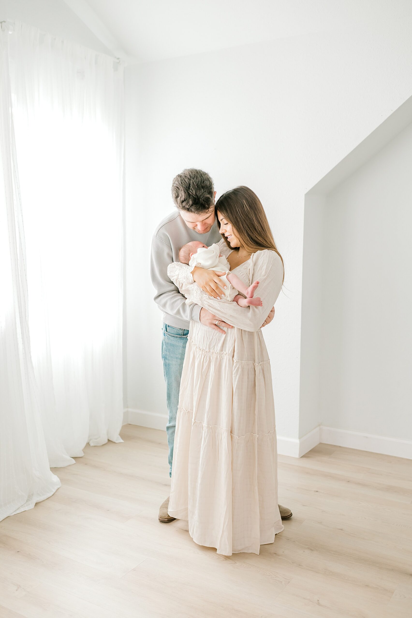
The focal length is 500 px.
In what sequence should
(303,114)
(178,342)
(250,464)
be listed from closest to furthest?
(250,464) → (178,342) → (303,114)

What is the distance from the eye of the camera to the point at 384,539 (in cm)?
219

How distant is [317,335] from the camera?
3.26 metres

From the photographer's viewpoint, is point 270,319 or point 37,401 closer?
point 270,319

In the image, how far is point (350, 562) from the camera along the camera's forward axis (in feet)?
6.61

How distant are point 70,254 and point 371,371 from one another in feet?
6.64

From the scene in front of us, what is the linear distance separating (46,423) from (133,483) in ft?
2.04

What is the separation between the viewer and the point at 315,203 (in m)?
3.07

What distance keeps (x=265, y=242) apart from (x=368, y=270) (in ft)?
4.35

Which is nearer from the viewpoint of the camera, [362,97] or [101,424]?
[362,97]

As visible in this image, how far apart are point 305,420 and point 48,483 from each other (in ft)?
5.19

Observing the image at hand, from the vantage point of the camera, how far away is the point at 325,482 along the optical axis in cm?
275

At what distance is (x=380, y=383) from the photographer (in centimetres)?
314

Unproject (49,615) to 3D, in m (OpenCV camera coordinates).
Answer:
(-0.55, 1.07, 1.72)

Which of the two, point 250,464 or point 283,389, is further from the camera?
point 283,389

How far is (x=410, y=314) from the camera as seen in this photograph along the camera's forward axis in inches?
118

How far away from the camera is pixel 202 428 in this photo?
6.82ft

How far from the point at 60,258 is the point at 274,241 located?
1.28 meters

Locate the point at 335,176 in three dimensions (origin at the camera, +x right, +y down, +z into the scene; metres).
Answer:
(0.79, -0.80, 3.00)

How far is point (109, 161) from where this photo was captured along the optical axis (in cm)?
329

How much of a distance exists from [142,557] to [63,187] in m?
2.06

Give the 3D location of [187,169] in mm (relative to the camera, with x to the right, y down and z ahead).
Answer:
(-75, -583, 2068)

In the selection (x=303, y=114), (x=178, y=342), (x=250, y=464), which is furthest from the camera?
(x=303, y=114)
